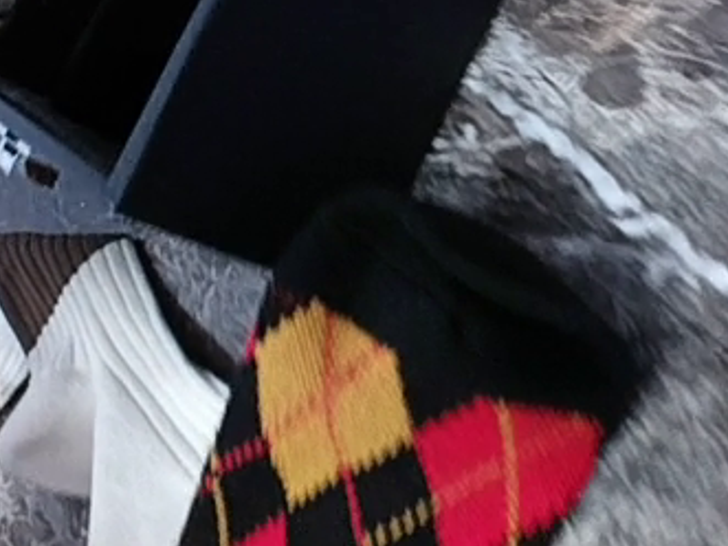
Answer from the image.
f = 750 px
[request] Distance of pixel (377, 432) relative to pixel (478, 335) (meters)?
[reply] 0.029 meters.
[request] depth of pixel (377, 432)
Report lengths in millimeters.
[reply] 148 millimeters.
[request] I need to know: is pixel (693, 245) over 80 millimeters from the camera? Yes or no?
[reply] Yes.
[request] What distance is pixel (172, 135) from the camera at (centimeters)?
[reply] 13.7 centimeters.
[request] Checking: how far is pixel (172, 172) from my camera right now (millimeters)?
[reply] 139 millimeters.
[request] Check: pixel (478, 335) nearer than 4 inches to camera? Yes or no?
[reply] No.
